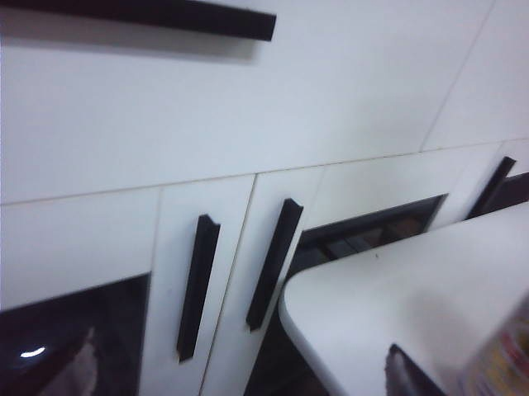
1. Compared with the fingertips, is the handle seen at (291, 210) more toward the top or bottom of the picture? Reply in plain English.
The handle seen at (291, 210) is nearer the top of the picture than the fingertips.
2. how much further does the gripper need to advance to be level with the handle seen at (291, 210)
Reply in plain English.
Around 0.197 m forward.
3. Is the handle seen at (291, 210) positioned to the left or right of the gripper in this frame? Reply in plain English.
My answer: right.
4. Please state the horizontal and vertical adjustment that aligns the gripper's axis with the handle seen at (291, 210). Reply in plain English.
The gripper should go 0.024 m right and 0.076 m down.
